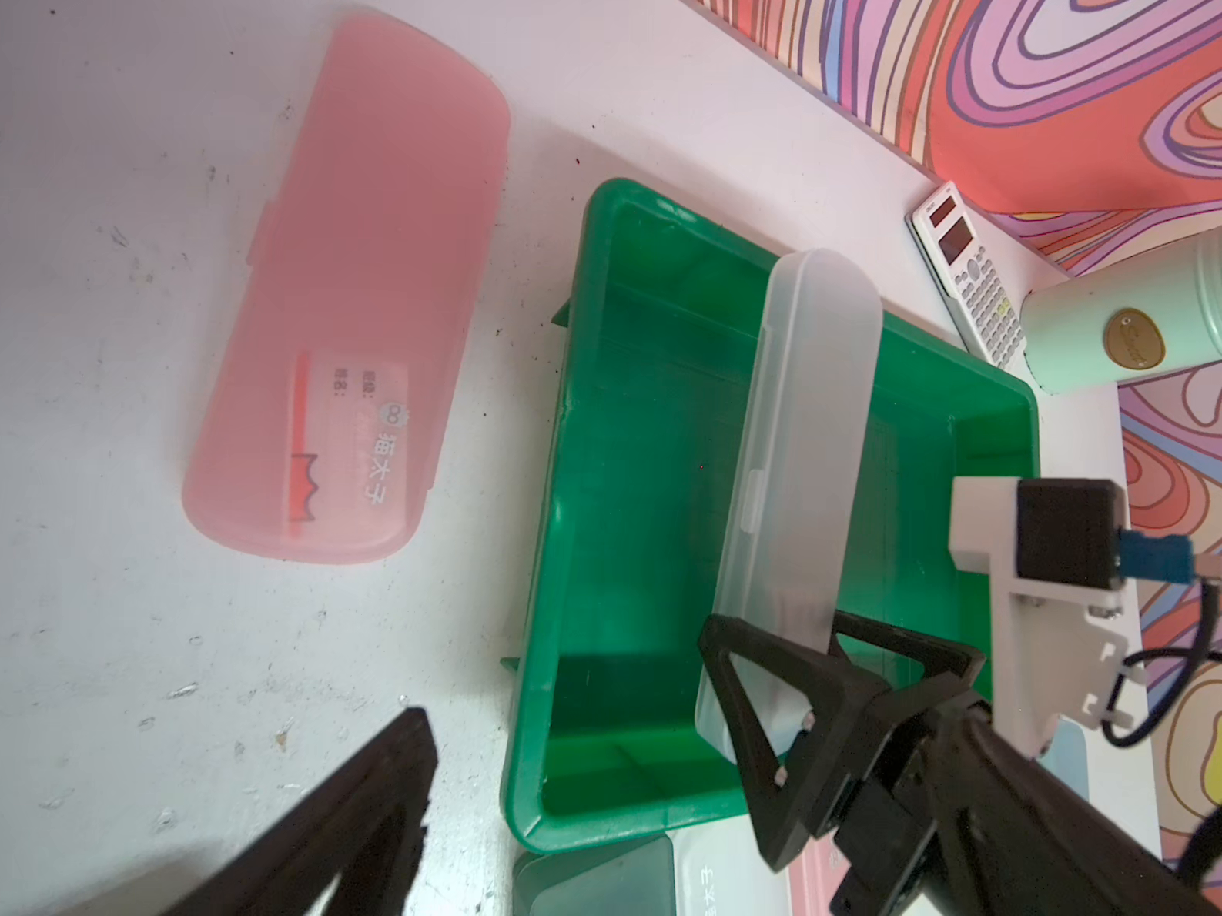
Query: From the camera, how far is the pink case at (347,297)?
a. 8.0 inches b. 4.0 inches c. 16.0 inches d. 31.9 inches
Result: a
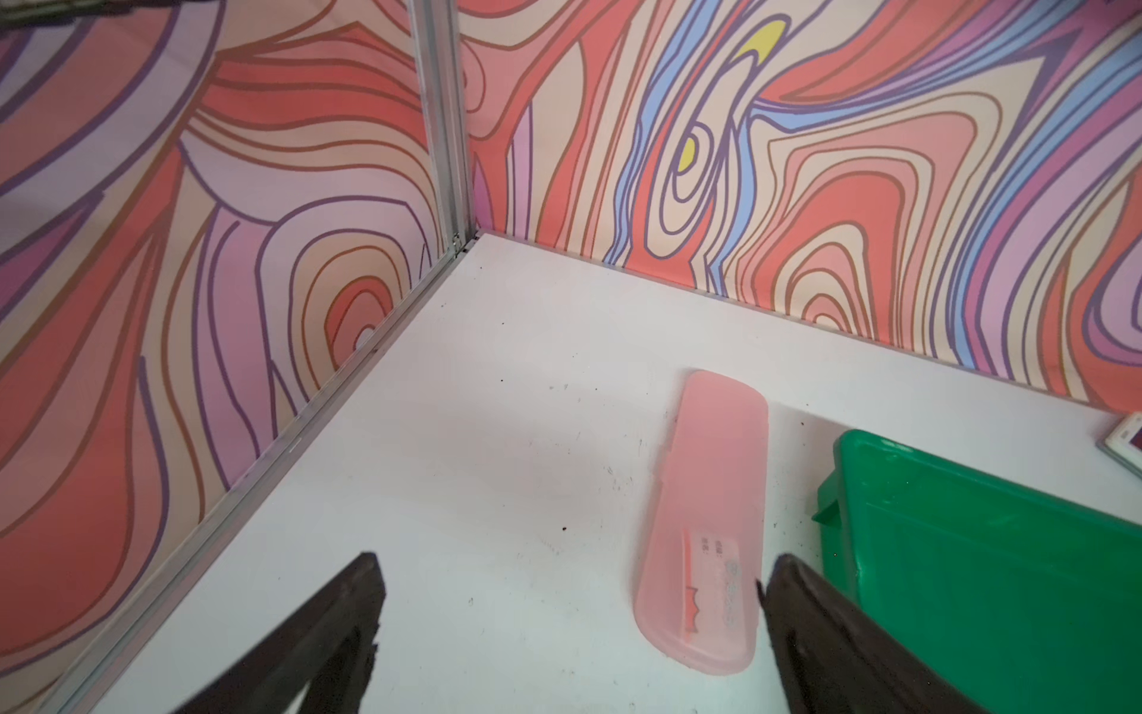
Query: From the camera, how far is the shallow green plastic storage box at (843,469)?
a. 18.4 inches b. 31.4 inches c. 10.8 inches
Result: c
